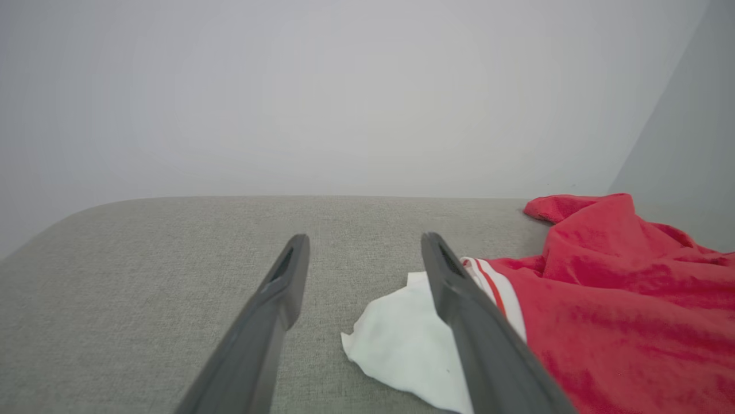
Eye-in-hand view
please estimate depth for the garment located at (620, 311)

7.0 in.

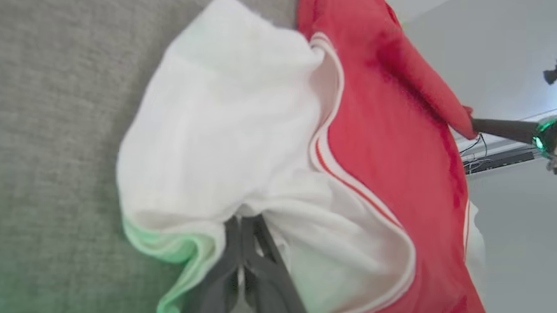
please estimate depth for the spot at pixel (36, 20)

2.6 in.

